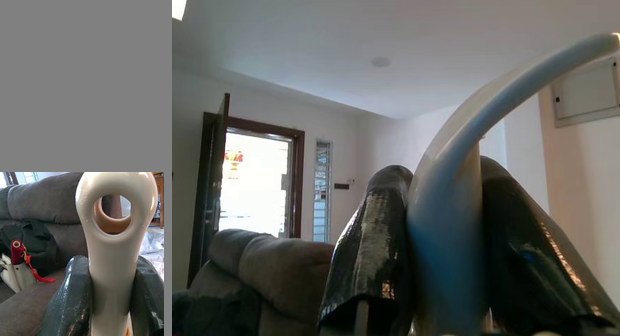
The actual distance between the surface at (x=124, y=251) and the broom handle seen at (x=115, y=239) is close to 6 mm.
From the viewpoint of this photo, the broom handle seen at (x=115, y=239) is 61 mm away.
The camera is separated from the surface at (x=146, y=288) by 65 mm.
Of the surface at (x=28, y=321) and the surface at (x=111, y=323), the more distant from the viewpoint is the surface at (x=28, y=321).
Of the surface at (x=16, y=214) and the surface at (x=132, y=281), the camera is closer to the surface at (x=132, y=281).
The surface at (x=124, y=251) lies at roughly 64 mm from the camera.
